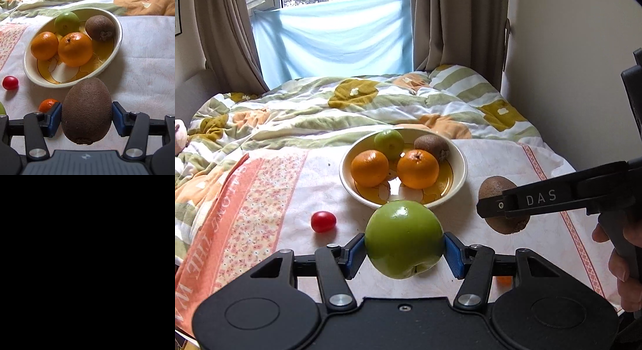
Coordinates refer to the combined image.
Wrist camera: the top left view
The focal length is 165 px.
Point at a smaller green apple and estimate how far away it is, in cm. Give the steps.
Position in the image: (66, 23)
Endpoints: (54, 27), (78, 19)
Span in pixels = √((78 - 54)² + (27 - 19)²) = 25 px
Physical span ≈ 5.2 cm
Depth = focal length × physical span / span in pixels = 165 × 5.2 / 25 = 34.3 cm
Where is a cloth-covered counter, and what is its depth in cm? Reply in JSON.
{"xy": [159, 54], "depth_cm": 26.5}
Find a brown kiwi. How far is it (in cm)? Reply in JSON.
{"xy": [86, 110], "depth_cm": 11.9}
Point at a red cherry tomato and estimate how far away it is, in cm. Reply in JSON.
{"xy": [9, 82], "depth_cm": 31.2}
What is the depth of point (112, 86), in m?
0.259
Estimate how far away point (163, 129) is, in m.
0.083
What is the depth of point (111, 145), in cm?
20.4
